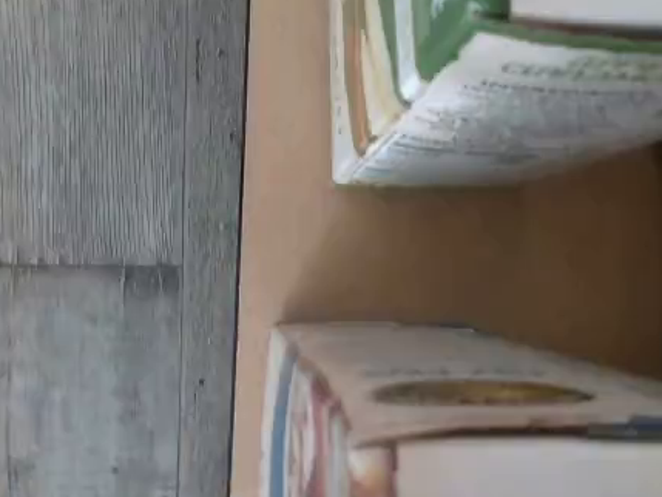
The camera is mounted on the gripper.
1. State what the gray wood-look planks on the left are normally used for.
They are normally used as flooring to walk on.
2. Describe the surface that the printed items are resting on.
A plain tan board, like a shelf
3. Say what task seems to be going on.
Possibly picking or arranging packages
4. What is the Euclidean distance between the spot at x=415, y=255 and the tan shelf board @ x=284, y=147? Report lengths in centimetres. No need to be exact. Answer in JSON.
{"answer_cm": 6}
